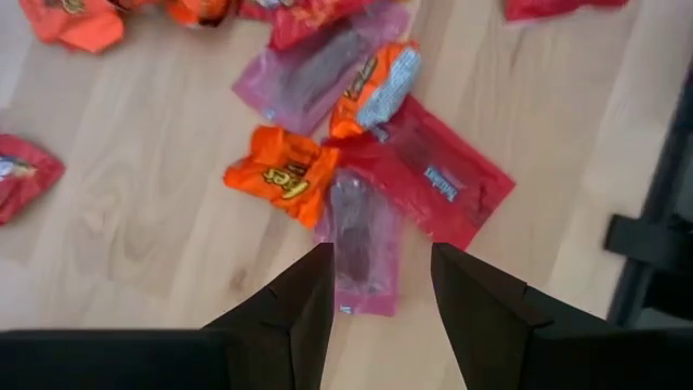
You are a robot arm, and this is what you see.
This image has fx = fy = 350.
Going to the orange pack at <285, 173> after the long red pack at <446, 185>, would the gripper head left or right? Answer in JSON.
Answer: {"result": "left"}
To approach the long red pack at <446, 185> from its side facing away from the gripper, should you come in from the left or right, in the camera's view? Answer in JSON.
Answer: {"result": "right"}
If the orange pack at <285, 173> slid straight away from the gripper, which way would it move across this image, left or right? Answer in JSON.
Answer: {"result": "left"}
